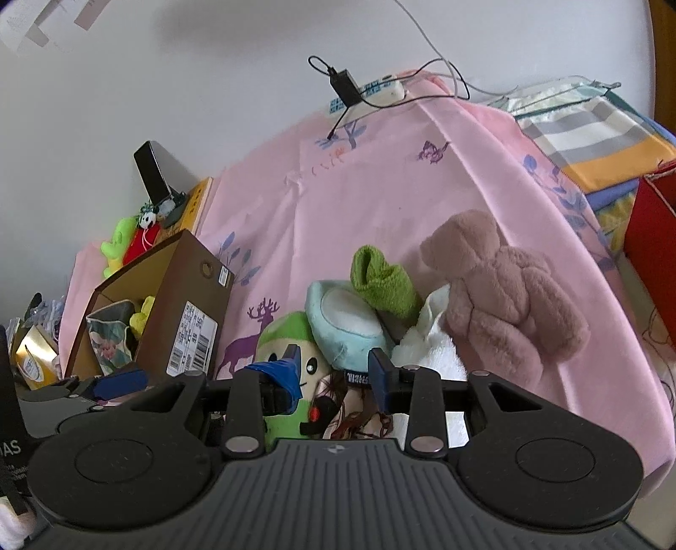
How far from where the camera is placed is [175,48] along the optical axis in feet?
1.600

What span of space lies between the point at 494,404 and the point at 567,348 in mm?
163

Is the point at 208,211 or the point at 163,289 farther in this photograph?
the point at 208,211

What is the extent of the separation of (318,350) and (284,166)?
443mm

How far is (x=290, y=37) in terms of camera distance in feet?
1.700

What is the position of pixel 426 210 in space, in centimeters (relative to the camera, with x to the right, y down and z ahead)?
(10.1, -7.4, 34.5)

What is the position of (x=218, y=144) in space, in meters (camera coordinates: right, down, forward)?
(-0.293, -0.320, 0.690)

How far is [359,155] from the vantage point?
18.78 inches

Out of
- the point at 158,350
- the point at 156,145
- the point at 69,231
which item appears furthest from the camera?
the point at 69,231

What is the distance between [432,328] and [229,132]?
2.208ft

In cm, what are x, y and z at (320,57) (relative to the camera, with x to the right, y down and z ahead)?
(-3.7, -46.7, 56.0)

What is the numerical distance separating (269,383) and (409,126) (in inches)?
18.86

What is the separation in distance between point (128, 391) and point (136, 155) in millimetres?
697

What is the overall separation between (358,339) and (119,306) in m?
0.490

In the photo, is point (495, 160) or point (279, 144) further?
point (279, 144)

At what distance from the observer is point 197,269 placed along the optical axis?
1.277ft

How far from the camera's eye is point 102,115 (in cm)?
55.7

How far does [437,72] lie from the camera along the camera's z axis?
0.554 m

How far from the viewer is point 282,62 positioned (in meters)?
0.561

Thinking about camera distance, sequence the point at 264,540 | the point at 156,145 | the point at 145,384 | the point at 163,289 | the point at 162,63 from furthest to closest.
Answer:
the point at 156,145, the point at 162,63, the point at 163,289, the point at 145,384, the point at 264,540

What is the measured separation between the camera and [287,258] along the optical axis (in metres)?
0.416

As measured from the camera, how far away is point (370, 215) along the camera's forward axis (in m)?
0.386
